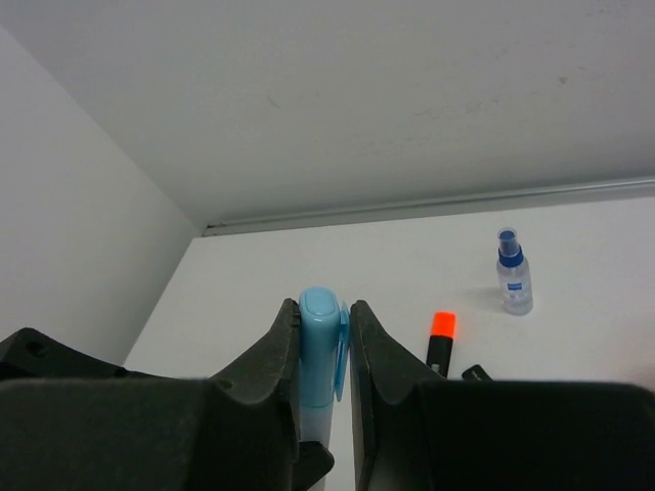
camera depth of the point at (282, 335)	4.3 inches.
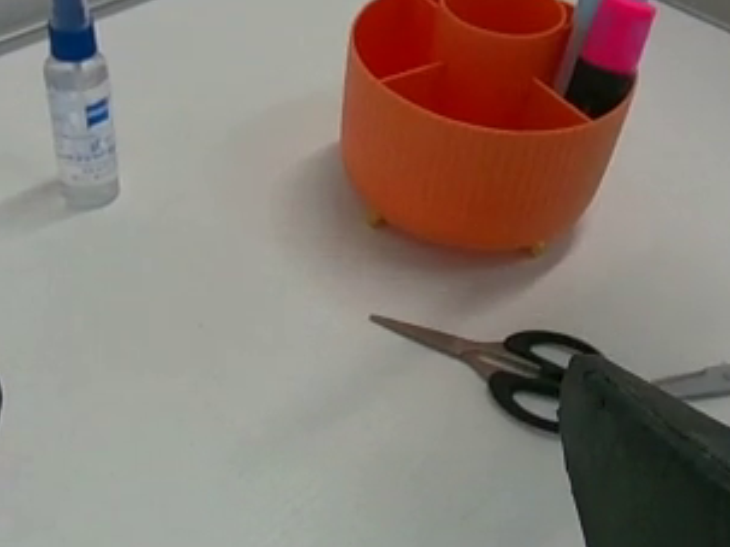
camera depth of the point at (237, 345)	17.5 inches.
